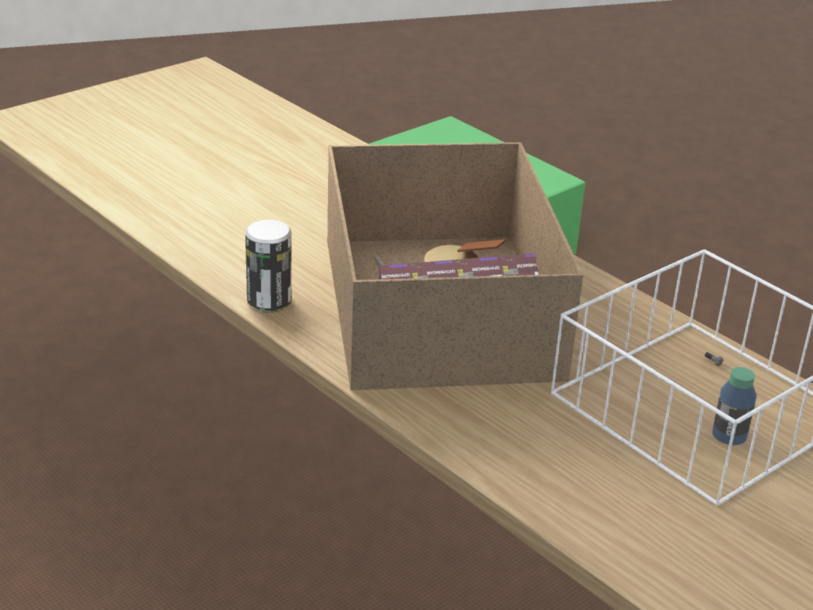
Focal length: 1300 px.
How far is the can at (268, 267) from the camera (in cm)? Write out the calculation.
Real size ≈ 13.4 cm
Opposite edges: (268, 220), (268, 312)
Size in pixels = 312 - 220 = 92 px
Distance = focal length · real size / size in pixels = 1300 · 13.4 / 92 = 189.3 cm
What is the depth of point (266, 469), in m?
2.852
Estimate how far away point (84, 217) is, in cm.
377.2
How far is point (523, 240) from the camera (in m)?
2.012
